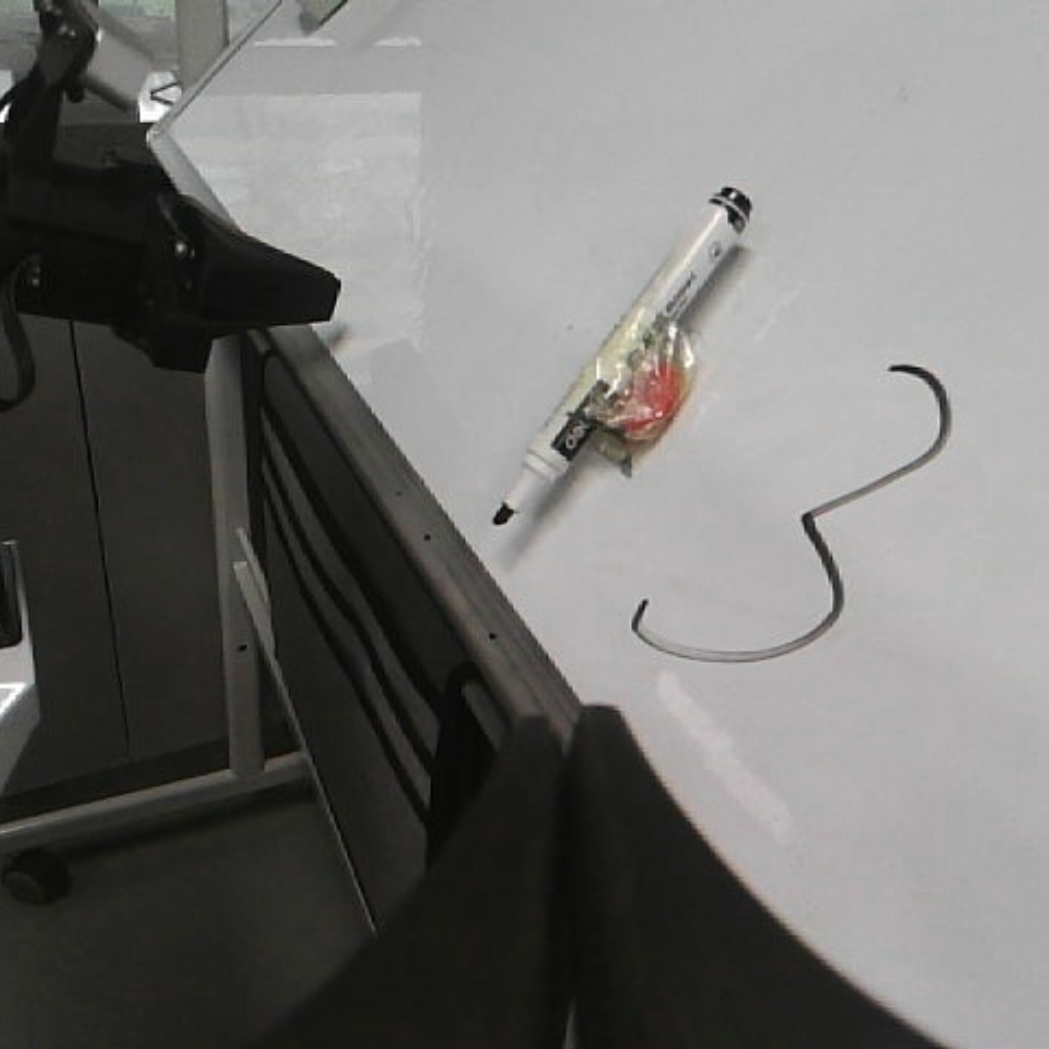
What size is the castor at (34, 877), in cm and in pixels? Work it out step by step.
Physical span ≈ 6.2 cm
Endpoints: (27, 854), (44, 905)
Apparent span = √((44 − 27)² + (905 − 854)²) = 54 px
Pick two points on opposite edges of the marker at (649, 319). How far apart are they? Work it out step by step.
Physical span ≈ 13.6 cm
Endpoints: (498, 523), (742, 195)
Apparent span = √((742 − 498)² + (523 − 195)²) = 409 px
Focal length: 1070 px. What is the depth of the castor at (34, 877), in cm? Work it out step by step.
Distance = focal length × physical span ÷ apparent span = 1070 × 6.2 ÷ 54 = 122.9 cm
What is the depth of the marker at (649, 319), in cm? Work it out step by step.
Distance = focal length × physical span ÷ apparent span = 1070 × 13.6 ÷ 409 = 35.6 cm
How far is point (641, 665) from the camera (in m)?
0.31
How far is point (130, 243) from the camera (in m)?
0.41
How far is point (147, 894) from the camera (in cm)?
125.5
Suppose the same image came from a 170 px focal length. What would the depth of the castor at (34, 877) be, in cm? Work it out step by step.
Distance = focal length × physical span ÷ apparent span = 170 × 6.2 ÷ 54 = 19.5 cm
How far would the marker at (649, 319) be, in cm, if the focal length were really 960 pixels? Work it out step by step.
Distance = focal length × physical span ÷ apparent span = 960 × 13.6 ÷ 409 = 31.9 cm
